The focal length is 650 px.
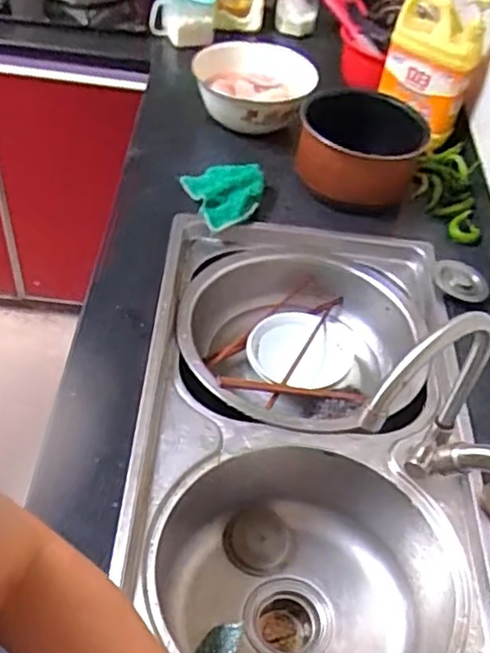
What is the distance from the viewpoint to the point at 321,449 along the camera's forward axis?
766 mm

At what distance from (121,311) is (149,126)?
2.223 ft

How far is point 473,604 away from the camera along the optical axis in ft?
2.061

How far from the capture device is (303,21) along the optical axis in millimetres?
1474

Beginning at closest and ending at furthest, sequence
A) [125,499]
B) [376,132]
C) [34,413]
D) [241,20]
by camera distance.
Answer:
1. [125,499]
2. [376,132]
3. [241,20]
4. [34,413]

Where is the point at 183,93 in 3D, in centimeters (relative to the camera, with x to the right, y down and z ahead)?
(-12.1, -44.8, 136.0)

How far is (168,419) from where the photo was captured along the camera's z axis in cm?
76.6

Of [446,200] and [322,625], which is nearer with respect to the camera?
[322,625]

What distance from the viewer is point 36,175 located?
160.3cm

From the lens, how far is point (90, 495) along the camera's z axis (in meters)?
0.704

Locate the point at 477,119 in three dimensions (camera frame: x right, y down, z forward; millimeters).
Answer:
(403, -351, 1207)

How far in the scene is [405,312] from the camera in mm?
947

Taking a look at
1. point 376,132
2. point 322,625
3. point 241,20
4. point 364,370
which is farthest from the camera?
point 241,20

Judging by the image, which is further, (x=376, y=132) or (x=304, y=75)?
(x=304, y=75)

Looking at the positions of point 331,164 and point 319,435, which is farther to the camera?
point 331,164

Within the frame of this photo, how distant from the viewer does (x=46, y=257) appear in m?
1.746

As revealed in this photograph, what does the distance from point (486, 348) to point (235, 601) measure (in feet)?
1.451

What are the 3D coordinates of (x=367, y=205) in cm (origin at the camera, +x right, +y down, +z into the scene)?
(19.3, -18.5, 107.1)

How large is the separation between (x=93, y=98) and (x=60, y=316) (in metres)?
0.622

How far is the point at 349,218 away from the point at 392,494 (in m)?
0.480

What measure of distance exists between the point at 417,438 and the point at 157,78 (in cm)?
94.9

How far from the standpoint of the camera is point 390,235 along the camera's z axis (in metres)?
1.054

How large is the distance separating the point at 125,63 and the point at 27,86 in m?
0.217
